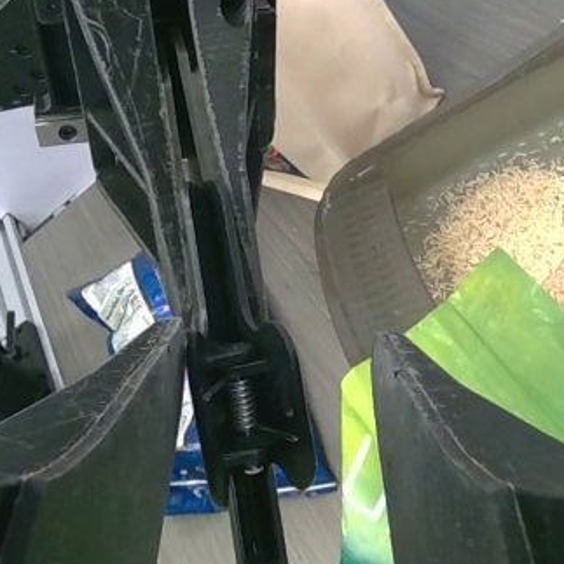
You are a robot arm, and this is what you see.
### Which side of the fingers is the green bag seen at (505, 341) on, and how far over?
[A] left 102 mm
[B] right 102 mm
B

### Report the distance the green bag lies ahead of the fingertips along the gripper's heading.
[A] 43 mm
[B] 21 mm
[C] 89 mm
C

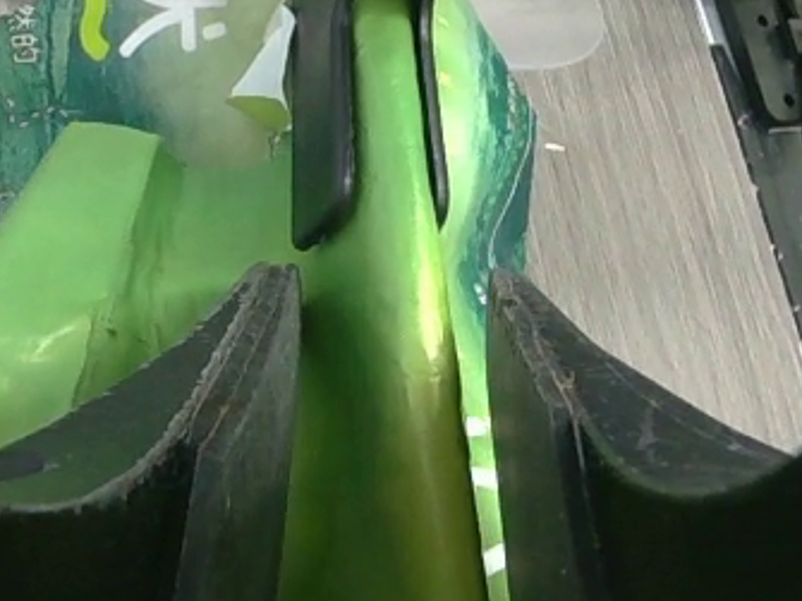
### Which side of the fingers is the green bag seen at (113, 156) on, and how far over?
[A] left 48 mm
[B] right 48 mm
A

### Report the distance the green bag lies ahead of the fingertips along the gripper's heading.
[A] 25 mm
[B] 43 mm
A

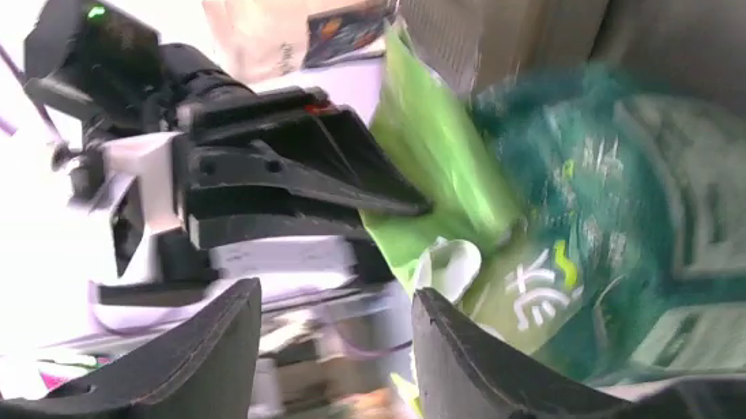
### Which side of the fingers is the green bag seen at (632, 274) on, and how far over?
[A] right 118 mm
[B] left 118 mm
A

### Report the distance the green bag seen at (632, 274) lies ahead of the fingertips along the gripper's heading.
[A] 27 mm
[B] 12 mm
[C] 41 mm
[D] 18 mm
C

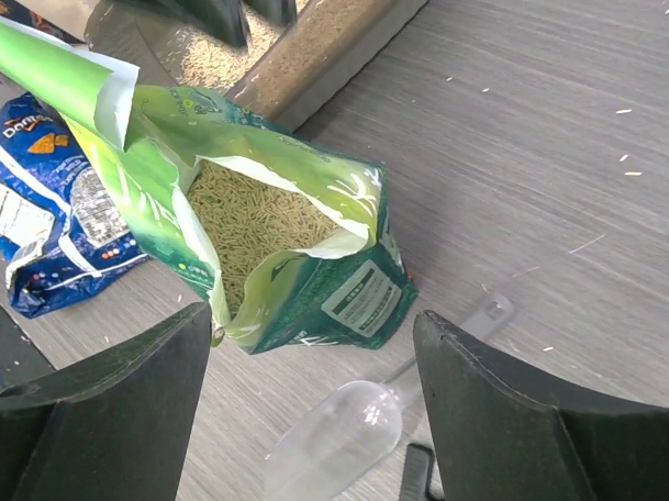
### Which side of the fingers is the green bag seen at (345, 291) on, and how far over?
right 19 mm

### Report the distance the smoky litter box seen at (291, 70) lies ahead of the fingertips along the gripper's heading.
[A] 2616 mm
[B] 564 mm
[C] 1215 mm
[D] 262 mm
D

